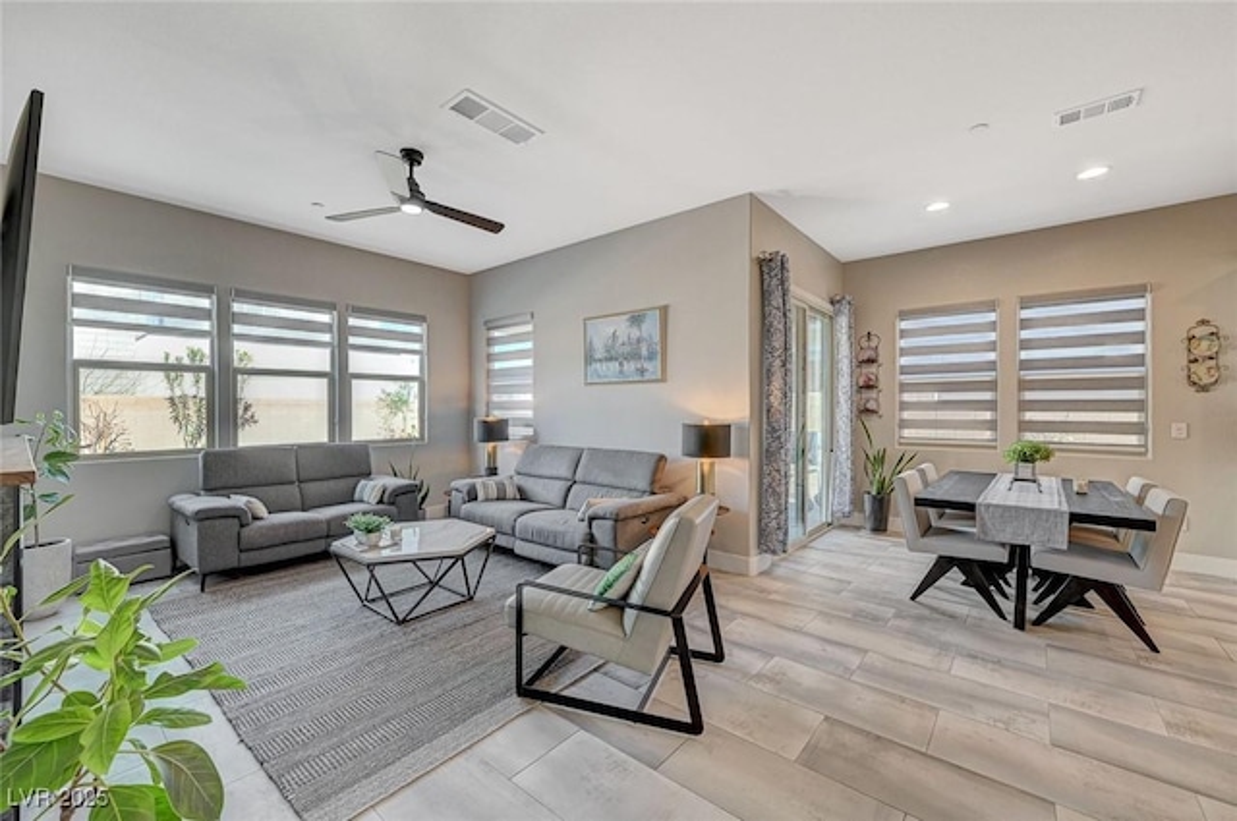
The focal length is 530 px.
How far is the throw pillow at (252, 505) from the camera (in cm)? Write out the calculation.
Opposite edges: (229, 495), (269, 515)
True size ≈ 36.7 cm
Size in the image = √((269 - 229)² + (515 - 495)²) = 45 px
Distance = focal length × true size / size in the image = 530 × 36.7 / 45 = 432.2 cm
